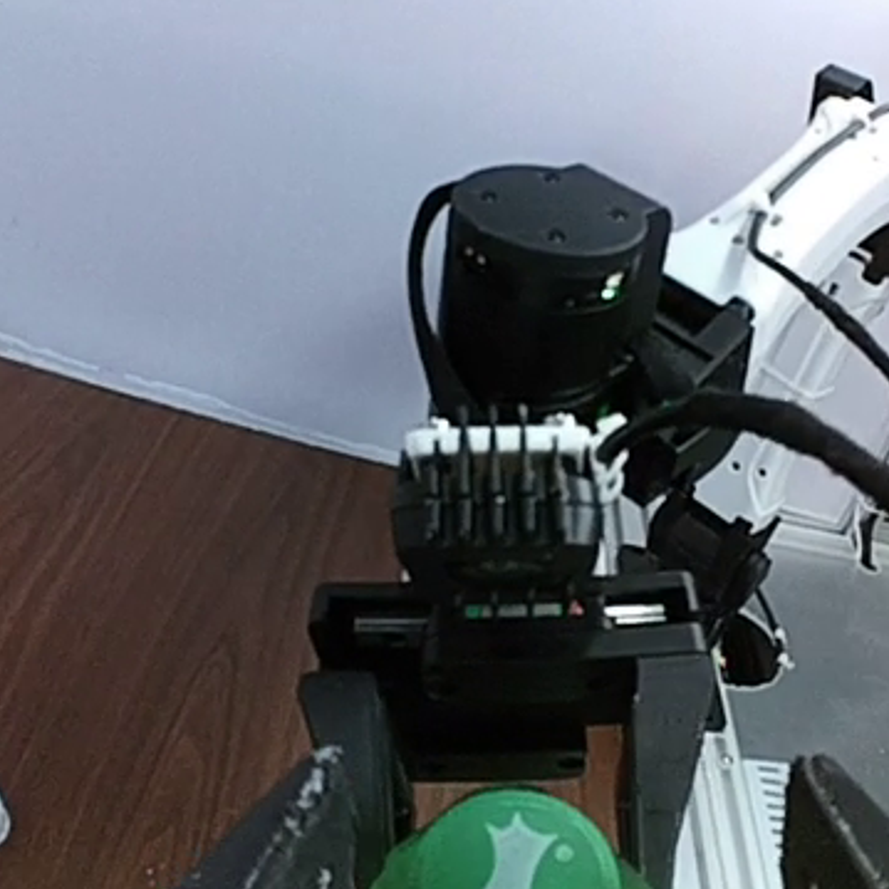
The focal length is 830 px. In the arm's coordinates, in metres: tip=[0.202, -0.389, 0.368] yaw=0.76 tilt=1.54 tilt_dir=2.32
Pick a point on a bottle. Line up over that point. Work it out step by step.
Bottle: pixel (513, 862)
Going straight down, the gripper lands at: (537, 856)
Gap right in the image: about -0.003 m
Gap up in the image: about -0.001 m
Image right, in the arm's axes = (cos(yaw), sin(yaw)) = (cos(0.76), sin(0.76)) = (0.725, 0.689)
Image up, in the arm's axes = (-sin(yaw), cos(yaw)) = (-0.689, 0.725)
Move = gap right * image right + gap up * image up = -0.003 * (0.725, 0.689) + (-0.001) * (-0.689, 0.725) = (-0.001, -0.003) m
Goal = tip + move = (0.202, -0.389) + (-0.001, -0.003) = (0.201, -0.392) m
Distance to move = sqrt((-0.001)^2 + (-0.003)^2) = 0.003 m
Lined up to begin with (within 0.02 m)? 0.003 < 0.02, so yes
